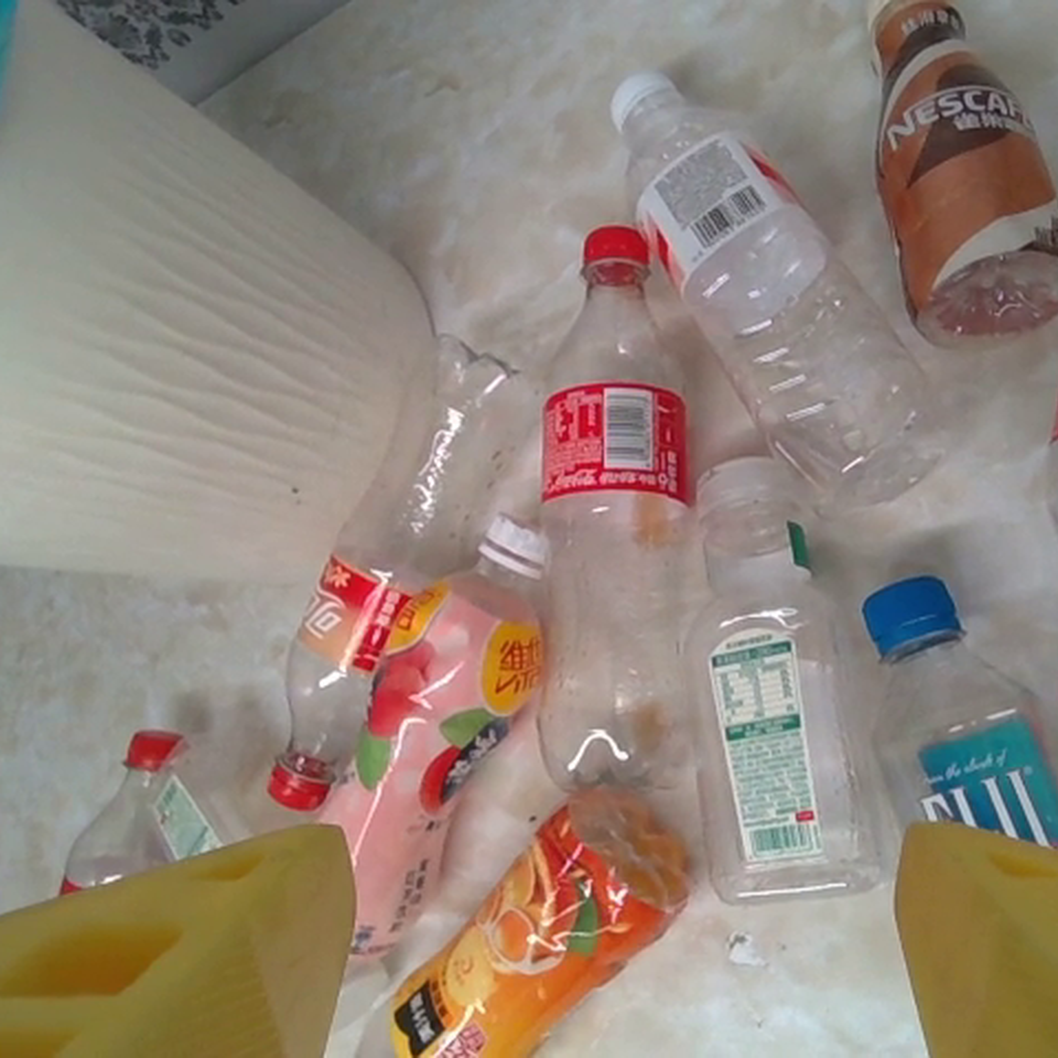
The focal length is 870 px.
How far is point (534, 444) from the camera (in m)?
0.437
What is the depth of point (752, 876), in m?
0.281
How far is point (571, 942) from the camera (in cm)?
31.8
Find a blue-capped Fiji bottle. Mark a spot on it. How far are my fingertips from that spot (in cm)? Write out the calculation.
Where the fingertips would meet: at (625, 865), depth ≈ 9.3 cm
Blue-capped Fiji bottle: at (959, 739), depth ≈ 27.4 cm
Forward = object depth − fingertip depth = 27.4 − 9.3 = 18.1 cm
Right of the fingertips ≈ 10.7 cm
Down from the fingertips ≈ 2.8 cm
Distance = √(forward² + right² + down²) = √(18.1² + 10.7² + 2.8²) = 21.2 cm
